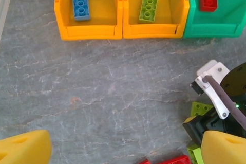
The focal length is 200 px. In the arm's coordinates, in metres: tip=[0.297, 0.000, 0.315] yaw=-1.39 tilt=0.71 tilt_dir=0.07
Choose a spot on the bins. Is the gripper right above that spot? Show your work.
Bins: pixel (154, 33)
Where the gripper would land: (113, 122)
Gap right in the picture: about 0.080 m
Gap up in the picture: about 0.169 m
Picture right, in the arm's axes = (cos(yaw), sin(yaw)) = (cos(-1.39), sin(-1.39)) = (0.180, -0.984)
Picture up, in the arm's axes = (-sin(yaw), cos(yaw)) = (0.984, 0.180)
Move = gap right * picture right + gap up * picture up = 0.080 * (0.180, -0.984) + 0.169 * (0.984, 0.180) = (0.181, -0.048) m
Goal = tip + move = (0.297, 0.000) + (0.181, -0.048) = (0.478, -0.048) m
Distance to move = sqrt(0.181^2 + (-0.048)^2) = 0.187 m
Lined up (within 0.02 m)? 0.187 >= 0.02, so no
